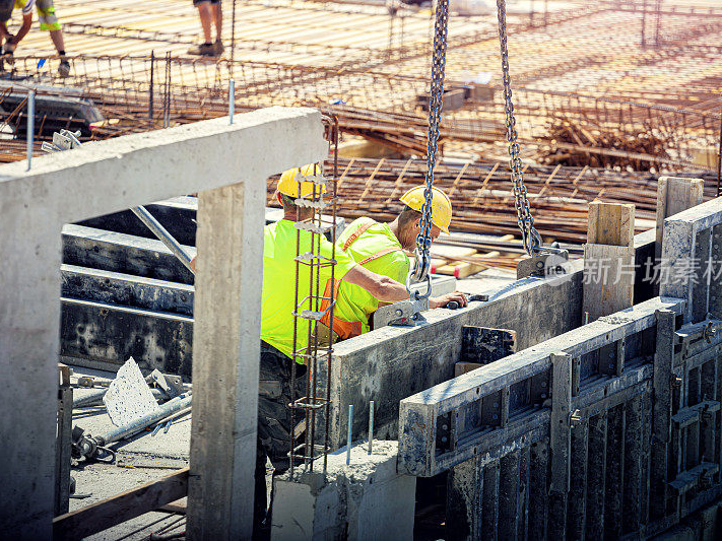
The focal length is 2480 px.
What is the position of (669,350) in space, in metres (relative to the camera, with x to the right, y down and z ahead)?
(2.02, 0.52, 16.20)

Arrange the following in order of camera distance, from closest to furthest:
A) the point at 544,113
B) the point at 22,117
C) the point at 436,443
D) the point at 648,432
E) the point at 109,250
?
the point at 436,443, the point at 648,432, the point at 109,250, the point at 22,117, the point at 544,113

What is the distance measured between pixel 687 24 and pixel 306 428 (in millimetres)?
41241

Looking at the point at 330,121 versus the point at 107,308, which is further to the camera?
the point at 107,308

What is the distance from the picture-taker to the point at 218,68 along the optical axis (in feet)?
106

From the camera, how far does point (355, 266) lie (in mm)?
14578

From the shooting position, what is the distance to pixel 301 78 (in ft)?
119

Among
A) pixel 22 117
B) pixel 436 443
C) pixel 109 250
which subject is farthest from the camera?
pixel 22 117

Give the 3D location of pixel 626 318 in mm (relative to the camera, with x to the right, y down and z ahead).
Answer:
(1700, 306, 15889)

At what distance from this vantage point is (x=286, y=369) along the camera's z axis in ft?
46.9

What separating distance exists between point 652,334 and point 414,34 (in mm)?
31920

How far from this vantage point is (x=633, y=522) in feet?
52.1

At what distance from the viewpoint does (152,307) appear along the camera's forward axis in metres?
18.6

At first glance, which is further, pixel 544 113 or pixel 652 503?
pixel 544 113

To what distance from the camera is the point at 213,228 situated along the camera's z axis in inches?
429

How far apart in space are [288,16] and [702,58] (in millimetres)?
8791

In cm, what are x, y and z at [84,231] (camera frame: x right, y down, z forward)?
(-226, -32, 2027)

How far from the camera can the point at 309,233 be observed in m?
14.2

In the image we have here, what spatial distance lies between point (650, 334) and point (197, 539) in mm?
5769

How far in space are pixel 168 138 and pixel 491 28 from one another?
132 ft

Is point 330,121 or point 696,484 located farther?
point 696,484

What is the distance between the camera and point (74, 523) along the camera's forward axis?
403 inches

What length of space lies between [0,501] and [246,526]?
241 centimetres
